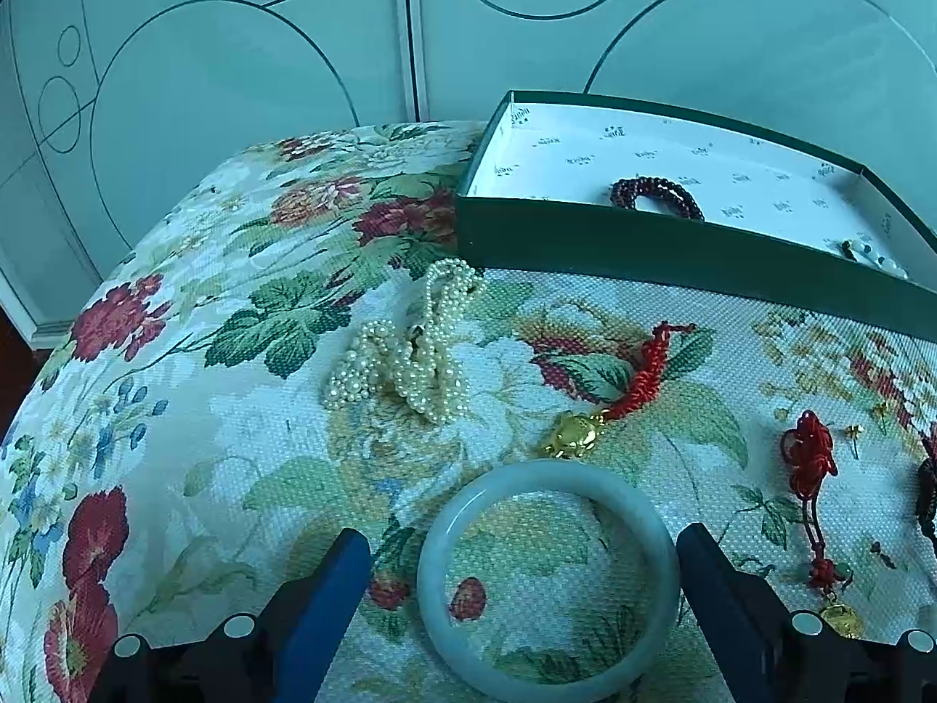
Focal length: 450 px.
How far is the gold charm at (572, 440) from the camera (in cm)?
14.0
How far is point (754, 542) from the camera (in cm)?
12.1
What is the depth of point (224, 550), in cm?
11.5
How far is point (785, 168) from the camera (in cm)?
29.6
